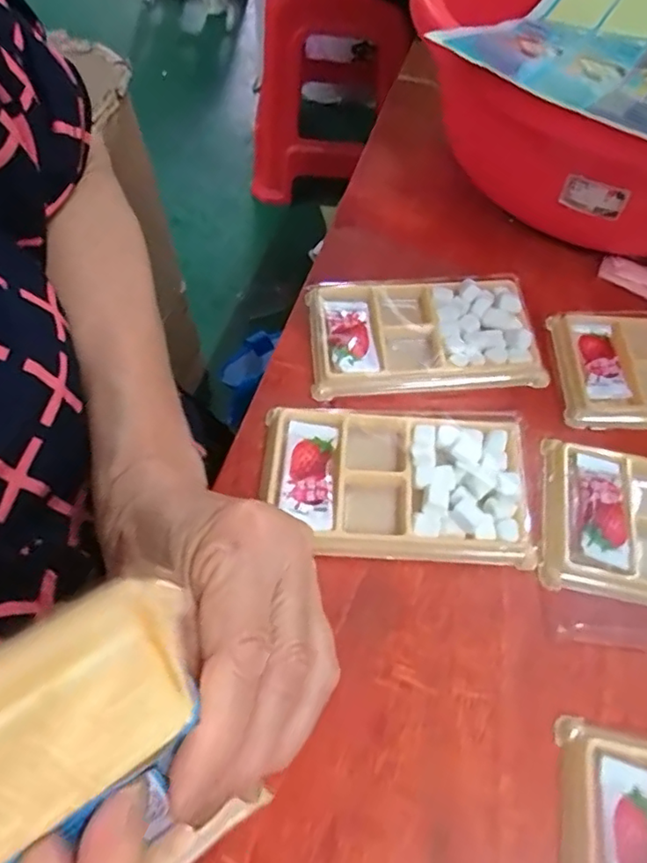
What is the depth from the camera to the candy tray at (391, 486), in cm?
29.5
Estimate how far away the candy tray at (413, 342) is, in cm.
34.8
